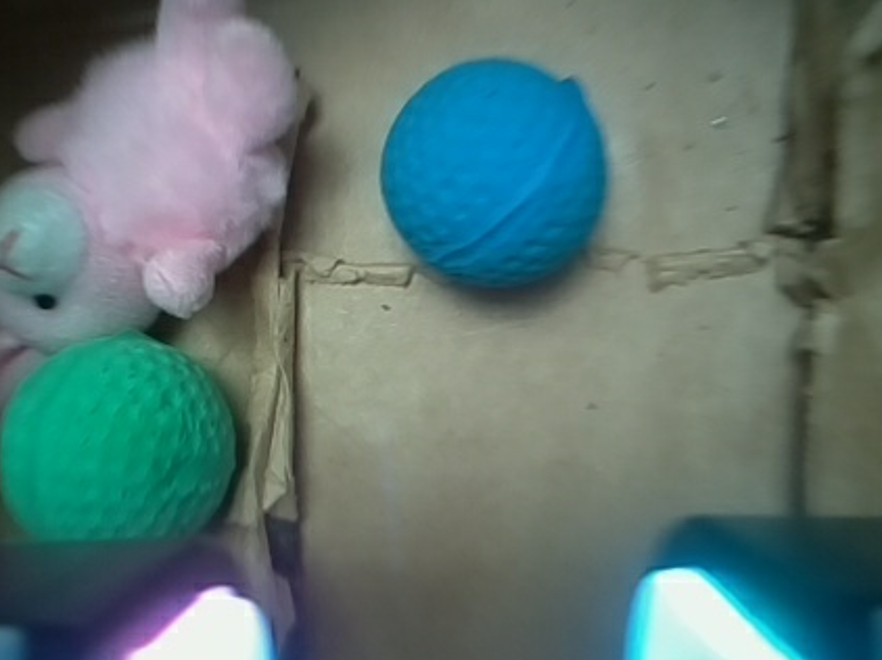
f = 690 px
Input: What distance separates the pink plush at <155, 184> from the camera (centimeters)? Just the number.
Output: 11.8
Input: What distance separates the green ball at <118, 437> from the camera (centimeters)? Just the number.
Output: 11.2
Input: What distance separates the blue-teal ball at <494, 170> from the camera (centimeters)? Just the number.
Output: 10.9
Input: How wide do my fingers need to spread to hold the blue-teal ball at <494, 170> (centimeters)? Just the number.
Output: 3.8
